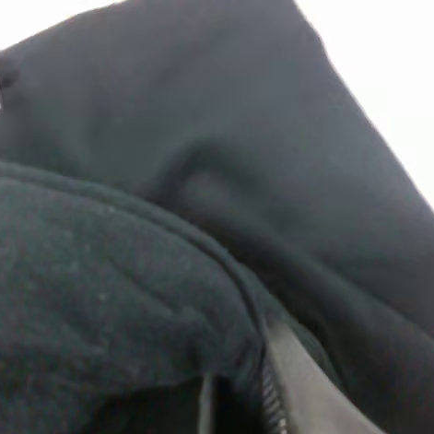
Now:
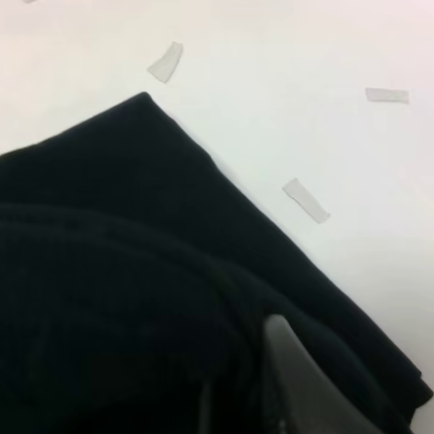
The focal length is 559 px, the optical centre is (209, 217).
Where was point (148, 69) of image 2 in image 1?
out of view
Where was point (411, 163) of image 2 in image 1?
out of view
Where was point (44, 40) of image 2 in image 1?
out of view
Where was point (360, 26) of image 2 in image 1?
out of view
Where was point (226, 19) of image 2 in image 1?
out of view
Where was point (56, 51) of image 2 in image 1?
out of view
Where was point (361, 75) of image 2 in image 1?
out of view
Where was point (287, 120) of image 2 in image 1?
out of view
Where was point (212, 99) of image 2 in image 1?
out of view
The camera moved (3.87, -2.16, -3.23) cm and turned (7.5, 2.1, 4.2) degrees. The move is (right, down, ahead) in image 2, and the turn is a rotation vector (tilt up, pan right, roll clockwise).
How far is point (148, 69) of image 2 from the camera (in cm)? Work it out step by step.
Same point in image 1: out of view, so can't triangulate
Estimated depth ≈ 32.9 cm
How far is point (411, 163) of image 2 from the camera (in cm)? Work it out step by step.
Same point in image 1: out of view, so can't triangulate
Estimated depth ≈ 34.8 cm
